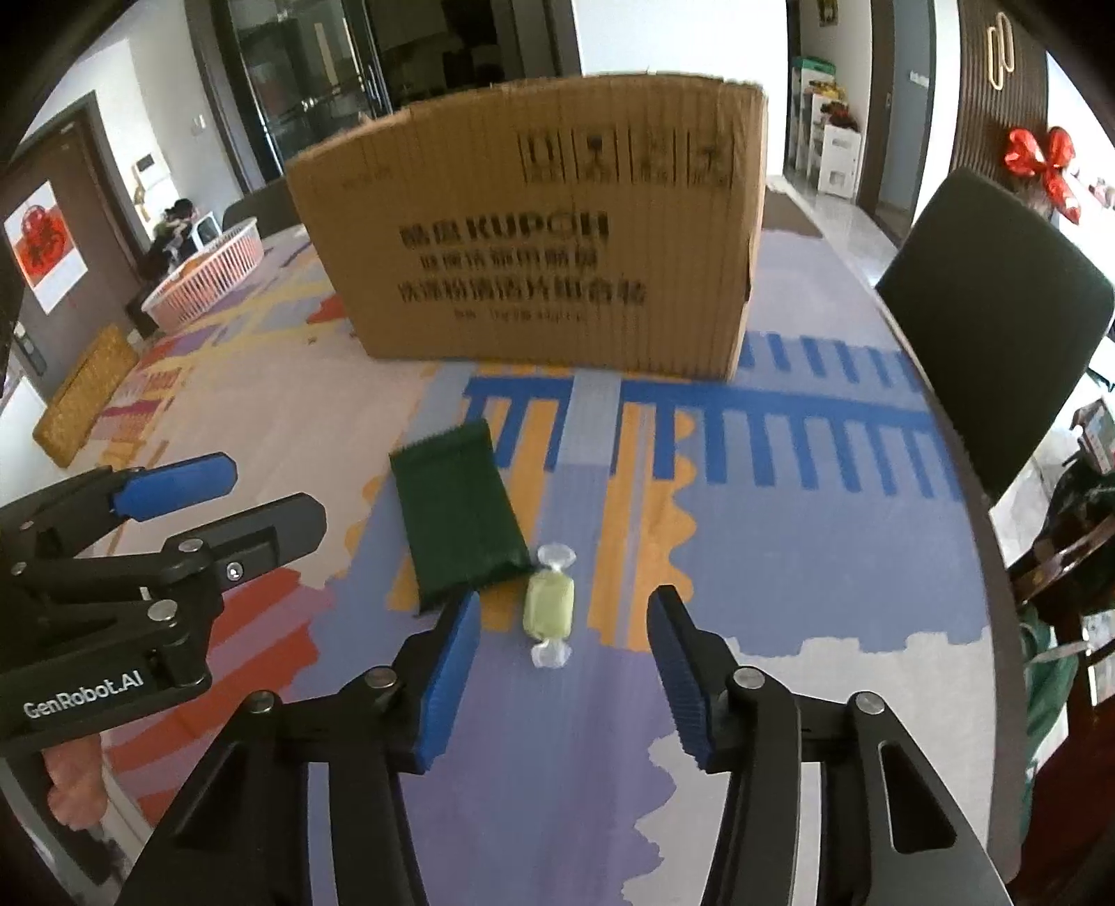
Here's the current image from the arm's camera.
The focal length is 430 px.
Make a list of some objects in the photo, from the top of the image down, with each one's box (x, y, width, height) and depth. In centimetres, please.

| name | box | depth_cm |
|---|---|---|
| brown cardboard box | [287, 75, 480, 303] | 15.0 |
| dark green chair | [222, 177, 79, 61] | 62.9 |
| dark green packet | [390, 420, 143, 192] | 17.2 |
| green wrapped candy | [523, 544, 53, 123] | 14.8 |

